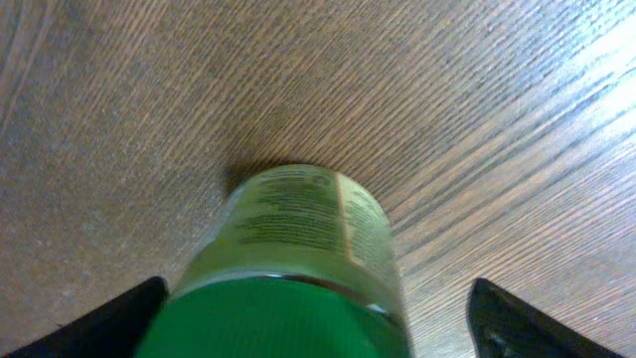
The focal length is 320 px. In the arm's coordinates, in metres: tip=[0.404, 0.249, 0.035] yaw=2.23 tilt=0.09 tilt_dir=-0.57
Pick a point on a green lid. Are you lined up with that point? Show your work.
Green lid: pixel (250, 317)
Going straight down, the gripper lands at: (324, 218)
Gap right in the image ≈ -0.009 m
Gap up in the image ≈ 0.023 m (measured in the arm's xy plane; from this camera angle, the point appears below the landing spot)
Image right, in the arm's axes = (cos(yaw), sin(yaw)) = (cos(2.23), sin(2.23)) = (-0.612, 0.790)
Image up, in the arm's axes = (-sin(yaw), cos(yaw)) = (-0.790, -0.612)
Move = gap right * image right + gap up * image up = -0.009 * (-0.612, 0.790) + 0.023 * (-0.790, -0.612) = (-0.013, -0.021) m
New position = tip + move = (0.404, 0.249) + (-0.013, -0.021) = (0.391, 0.228) m
Length of the move = sqrt((-0.013)^2 + (-0.021)^2) = 0.025 m
Lined up (within 0.02 m)? 0.025 >= 0.02, so no
